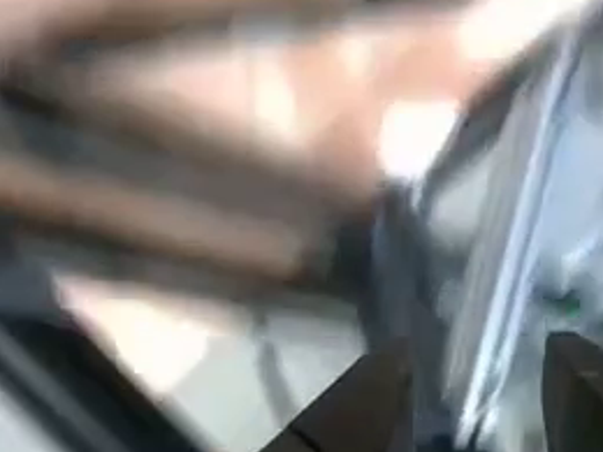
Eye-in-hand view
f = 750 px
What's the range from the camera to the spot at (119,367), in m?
I'd estimate 0.204 m.
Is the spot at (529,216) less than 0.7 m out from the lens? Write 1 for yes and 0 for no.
1
